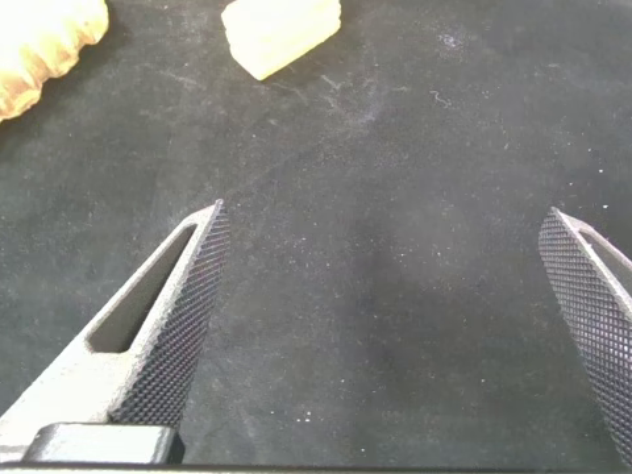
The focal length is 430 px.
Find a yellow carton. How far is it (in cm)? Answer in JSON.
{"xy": [279, 30], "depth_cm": 22.4}
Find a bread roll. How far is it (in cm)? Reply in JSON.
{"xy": [7, 66], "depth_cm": 21.9}
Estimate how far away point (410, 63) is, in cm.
24.2
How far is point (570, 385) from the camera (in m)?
0.179
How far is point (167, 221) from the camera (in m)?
0.209
